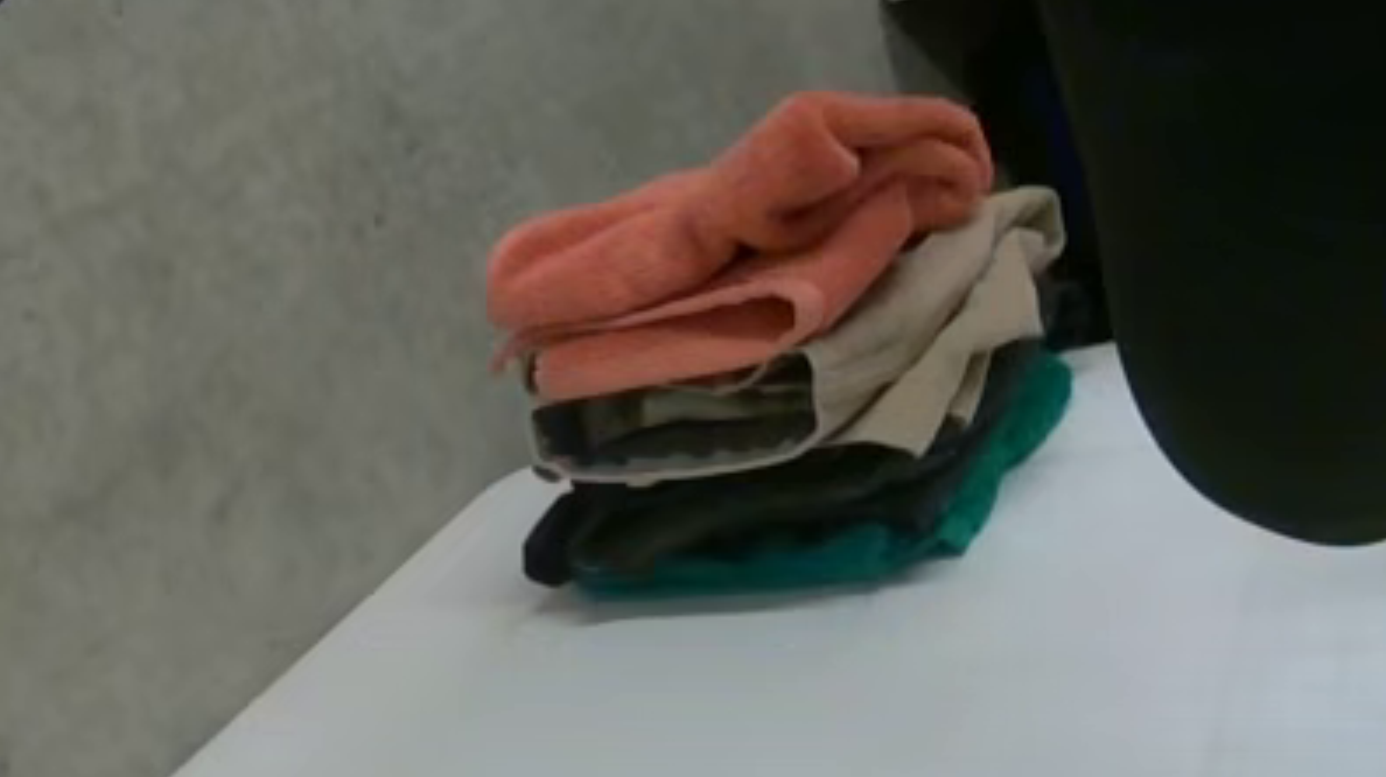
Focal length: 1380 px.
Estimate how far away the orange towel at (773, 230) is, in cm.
64.5
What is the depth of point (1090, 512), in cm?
57.9
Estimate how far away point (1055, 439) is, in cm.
65.7
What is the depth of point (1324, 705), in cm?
41.4
